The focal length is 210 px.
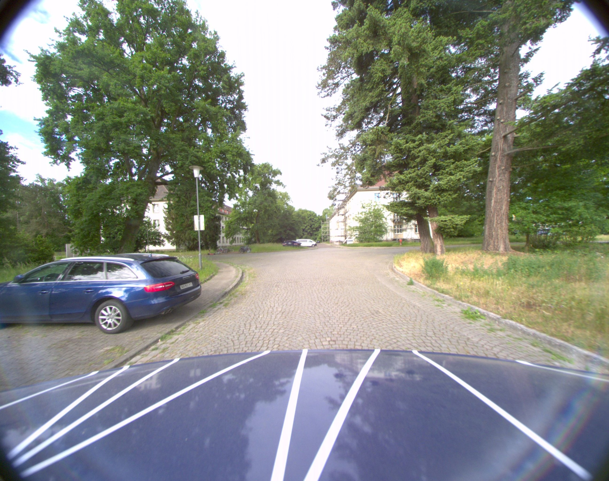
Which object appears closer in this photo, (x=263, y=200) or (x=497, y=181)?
(x=497, y=181)

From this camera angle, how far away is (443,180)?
33.6 ft

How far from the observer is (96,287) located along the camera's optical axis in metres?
3.89

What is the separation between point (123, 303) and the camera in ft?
12.7

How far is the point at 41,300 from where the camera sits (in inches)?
156

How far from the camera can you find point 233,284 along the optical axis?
28.3 ft

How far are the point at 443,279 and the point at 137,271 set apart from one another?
789cm

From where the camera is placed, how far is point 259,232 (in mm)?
56119

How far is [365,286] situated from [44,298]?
26.0 ft

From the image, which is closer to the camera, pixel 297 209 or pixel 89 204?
pixel 89 204

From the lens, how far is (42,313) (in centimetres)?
394

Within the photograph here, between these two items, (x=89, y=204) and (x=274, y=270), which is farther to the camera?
(x=89, y=204)

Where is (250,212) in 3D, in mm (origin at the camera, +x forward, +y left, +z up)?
(51601, 13435, 7326)

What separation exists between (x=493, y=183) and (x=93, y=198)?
25.5 meters

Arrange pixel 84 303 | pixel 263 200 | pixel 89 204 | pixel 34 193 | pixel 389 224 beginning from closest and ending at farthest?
pixel 84 303, pixel 89 204, pixel 389 224, pixel 263 200, pixel 34 193

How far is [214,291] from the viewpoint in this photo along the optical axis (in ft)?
25.4

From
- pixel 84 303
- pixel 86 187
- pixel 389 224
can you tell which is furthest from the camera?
pixel 389 224

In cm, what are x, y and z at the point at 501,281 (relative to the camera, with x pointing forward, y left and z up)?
(589, -539, -106)

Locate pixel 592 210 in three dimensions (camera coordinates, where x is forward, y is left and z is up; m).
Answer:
(8.54, -11.46, 1.29)

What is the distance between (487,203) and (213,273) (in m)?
14.5

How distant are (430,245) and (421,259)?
6.00 ft

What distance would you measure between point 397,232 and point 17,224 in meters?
50.8

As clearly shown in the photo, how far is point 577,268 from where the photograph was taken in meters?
6.41
